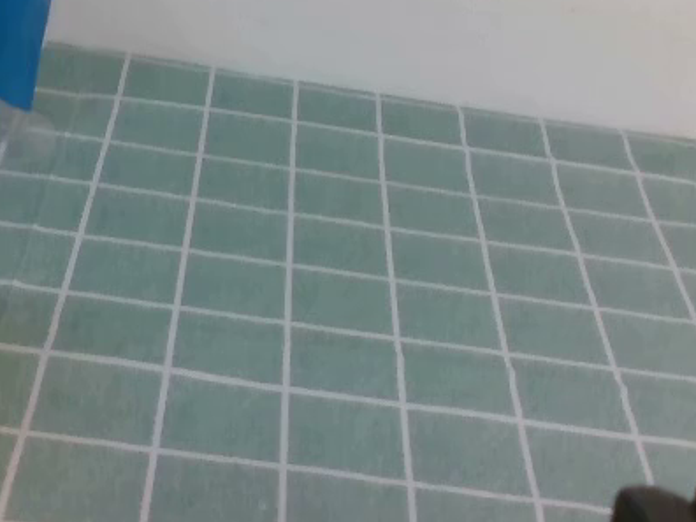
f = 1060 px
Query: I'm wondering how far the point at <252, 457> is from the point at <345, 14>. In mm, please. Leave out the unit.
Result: 249
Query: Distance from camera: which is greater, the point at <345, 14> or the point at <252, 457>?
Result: point at <345, 14>
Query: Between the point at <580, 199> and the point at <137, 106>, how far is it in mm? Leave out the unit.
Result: 210
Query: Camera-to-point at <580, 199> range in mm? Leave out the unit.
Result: 508
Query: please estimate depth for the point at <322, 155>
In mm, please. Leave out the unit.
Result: 488
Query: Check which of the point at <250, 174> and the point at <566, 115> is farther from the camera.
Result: point at <566, 115>
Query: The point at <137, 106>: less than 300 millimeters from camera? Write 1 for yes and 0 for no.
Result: 0
